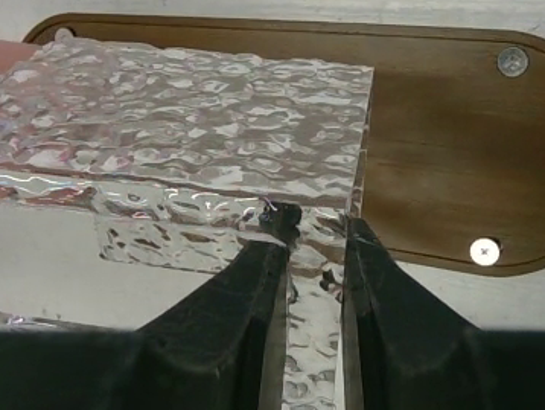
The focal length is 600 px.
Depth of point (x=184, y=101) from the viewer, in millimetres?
The depth is 158 mm.
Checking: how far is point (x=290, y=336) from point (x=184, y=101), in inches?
Straight line: 2.6 in.
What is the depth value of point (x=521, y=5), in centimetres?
Roughly 23.6 cm from the viewpoint.
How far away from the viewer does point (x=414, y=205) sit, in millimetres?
About 253 mm from the camera.
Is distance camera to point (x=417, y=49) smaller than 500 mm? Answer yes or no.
yes
